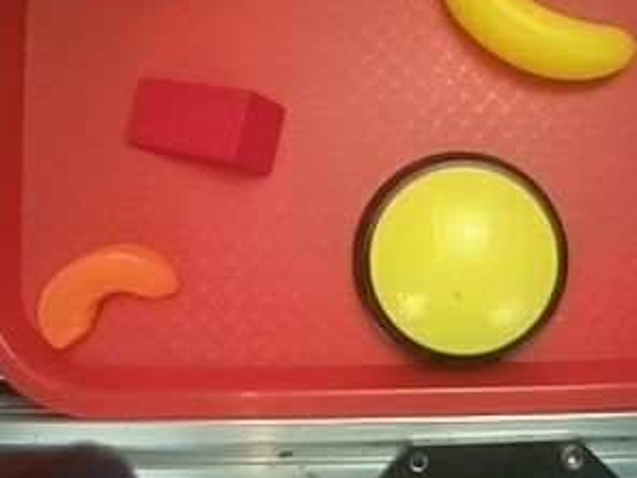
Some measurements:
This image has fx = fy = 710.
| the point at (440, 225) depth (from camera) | 10.1 inches |
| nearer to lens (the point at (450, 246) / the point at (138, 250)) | the point at (450, 246) |
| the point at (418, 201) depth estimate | 10.3 inches |
